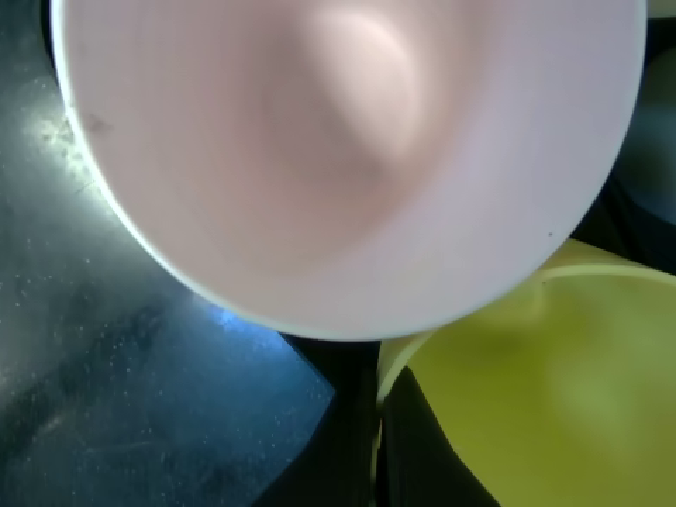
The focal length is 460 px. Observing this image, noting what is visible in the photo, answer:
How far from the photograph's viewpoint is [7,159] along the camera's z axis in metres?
0.139

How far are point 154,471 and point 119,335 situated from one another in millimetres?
57

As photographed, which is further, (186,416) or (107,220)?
(186,416)

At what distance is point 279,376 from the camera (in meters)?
0.169

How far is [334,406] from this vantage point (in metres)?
0.081

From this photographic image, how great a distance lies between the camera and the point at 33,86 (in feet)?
0.442

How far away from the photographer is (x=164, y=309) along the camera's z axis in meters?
0.157

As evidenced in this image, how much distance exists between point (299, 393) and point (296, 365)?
12 millimetres

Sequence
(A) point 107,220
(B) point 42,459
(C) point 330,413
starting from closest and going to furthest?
(C) point 330,413
(A) point 107,220
(B) point 42,459

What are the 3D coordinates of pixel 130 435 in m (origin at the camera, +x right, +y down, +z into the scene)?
(-0.076, 0.067, 0.170)

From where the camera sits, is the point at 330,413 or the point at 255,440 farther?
the point at 255,440

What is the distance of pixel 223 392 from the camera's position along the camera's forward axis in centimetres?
16.8

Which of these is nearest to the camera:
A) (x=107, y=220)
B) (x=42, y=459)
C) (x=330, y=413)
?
(x=330, y=413)

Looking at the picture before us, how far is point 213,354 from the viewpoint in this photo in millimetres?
164

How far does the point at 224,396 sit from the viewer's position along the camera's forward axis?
0.169 metres

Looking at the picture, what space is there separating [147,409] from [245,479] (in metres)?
0.048

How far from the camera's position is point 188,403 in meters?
0.168

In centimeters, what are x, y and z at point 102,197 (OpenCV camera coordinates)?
(-7.4, -1.7, 14.6)

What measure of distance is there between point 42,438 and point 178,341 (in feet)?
0.204

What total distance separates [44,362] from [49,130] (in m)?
0.078

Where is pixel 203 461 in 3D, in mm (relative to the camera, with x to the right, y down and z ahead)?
(-51, 80, 176)

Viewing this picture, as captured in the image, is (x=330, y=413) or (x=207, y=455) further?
(x=207, y=455)
